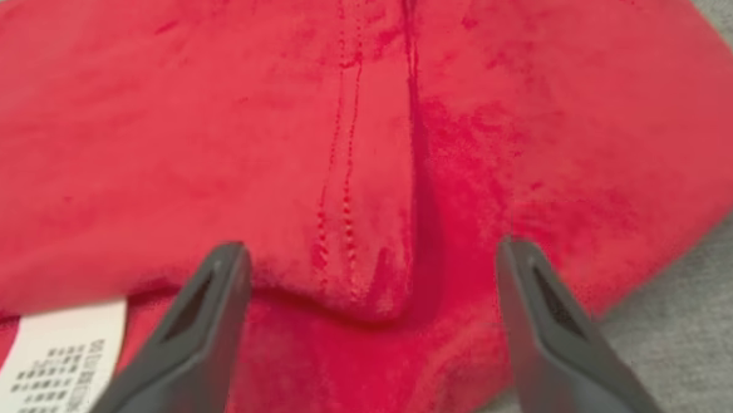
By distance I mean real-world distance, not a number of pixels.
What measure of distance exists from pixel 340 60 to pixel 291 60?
1.3cm

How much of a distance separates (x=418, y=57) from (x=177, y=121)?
0.060m

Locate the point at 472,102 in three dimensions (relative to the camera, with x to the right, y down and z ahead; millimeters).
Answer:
(23, -23, 135)

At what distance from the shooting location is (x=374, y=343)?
114mm

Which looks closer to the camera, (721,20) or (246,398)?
(246,398)

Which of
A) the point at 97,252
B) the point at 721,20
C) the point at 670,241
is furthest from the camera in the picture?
the point at 721,20

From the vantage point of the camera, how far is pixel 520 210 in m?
0.112

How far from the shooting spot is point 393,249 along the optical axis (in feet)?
0.365

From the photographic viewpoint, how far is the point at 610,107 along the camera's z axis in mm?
108

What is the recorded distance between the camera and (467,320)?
0.350 ft

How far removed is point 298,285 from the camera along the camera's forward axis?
0.367 ft

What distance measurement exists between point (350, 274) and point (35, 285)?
0.066 meters

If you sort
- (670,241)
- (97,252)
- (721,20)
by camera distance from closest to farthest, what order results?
(670,241) → (97,252) → (721,20)

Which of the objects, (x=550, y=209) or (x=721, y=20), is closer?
(x=550, y=209)

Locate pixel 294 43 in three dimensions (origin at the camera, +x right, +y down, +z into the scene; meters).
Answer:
(-0.019, -0.042, 0.160)

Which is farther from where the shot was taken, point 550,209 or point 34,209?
point 34,209

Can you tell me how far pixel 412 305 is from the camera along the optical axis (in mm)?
114

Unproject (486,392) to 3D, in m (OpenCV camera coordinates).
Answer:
(0.020, 0.031, 0.103)

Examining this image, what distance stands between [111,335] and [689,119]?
11.0 cm

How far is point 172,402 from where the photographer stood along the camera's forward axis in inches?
3.08

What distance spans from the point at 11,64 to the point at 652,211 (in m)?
0.173

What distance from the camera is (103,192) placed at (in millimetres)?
134

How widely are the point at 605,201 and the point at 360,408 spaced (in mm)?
54
